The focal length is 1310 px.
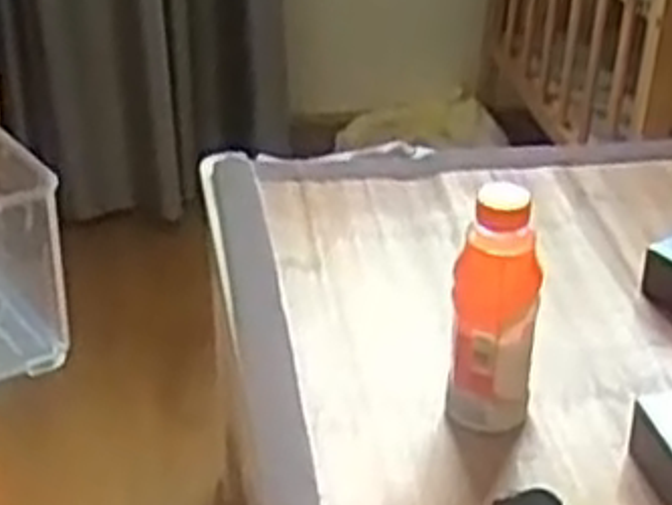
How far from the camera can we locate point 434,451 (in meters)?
0.994

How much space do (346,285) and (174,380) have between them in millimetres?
642

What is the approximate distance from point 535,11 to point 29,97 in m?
0.802

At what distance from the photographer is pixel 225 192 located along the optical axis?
4.493 feet

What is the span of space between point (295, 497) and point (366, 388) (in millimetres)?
153

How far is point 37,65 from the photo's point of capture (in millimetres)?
1984

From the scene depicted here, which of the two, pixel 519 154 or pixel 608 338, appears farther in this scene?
pixel 519 154

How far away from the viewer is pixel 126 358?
5.620ft

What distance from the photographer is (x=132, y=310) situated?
179.7 centimetres

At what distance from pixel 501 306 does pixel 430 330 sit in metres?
0.150

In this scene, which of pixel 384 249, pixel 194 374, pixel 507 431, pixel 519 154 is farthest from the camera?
pixel 194 374

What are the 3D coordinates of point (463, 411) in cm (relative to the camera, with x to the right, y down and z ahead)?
(10.1, 12.5, 103.3)

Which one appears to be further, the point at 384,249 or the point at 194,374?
the point at 194,374

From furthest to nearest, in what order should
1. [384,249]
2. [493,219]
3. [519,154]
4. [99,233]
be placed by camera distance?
1. [99,233]
2. [519,154]
3. [384,249]
4. [493,219]

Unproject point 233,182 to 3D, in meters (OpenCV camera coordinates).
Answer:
(-0.106, -0.072, 1.375)

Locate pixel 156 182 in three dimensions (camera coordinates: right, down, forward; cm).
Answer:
(-28.5, -11.1, 212.2)

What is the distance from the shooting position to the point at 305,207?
1322 millimetres

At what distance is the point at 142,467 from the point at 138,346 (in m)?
0.274

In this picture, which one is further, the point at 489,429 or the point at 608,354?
the point at 608,354

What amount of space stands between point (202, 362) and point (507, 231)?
0.951m

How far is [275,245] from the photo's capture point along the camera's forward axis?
4.084 feet

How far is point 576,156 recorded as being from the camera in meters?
1.405

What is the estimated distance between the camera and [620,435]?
40.59 inches
